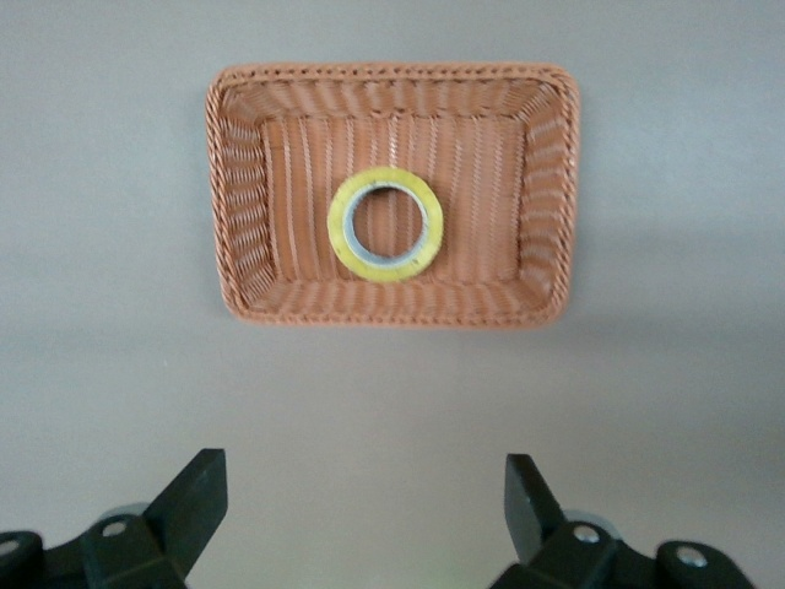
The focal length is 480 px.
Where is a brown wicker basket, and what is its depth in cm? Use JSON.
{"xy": [486, 131], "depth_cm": 48.7}
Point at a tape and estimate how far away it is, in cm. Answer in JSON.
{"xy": [372, 266], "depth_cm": 47.3}
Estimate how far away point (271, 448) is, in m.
0.58
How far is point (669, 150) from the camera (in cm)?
49.1
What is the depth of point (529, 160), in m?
0.49
